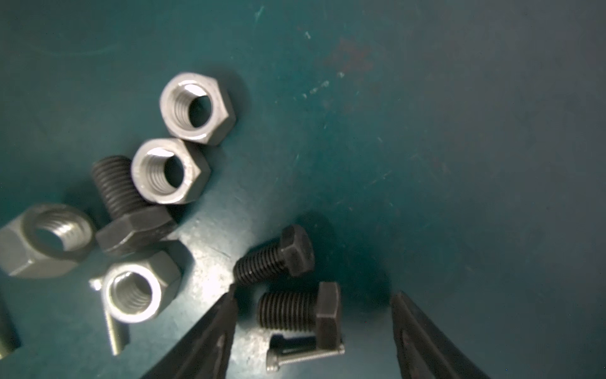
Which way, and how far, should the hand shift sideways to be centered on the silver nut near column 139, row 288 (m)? Left 0.075 meters
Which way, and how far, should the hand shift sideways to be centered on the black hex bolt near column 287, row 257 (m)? Left 0.008 meters
